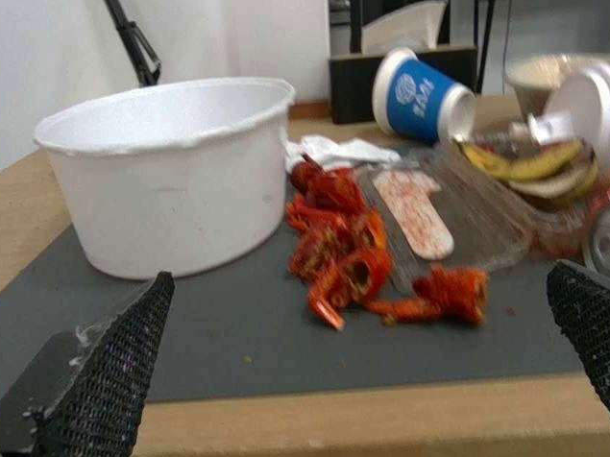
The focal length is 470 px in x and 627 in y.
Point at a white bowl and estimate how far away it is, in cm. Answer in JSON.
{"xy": [171, 176], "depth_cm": 32.9}
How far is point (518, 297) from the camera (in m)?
0.297
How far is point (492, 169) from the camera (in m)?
0.468
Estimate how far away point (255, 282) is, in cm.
35.8
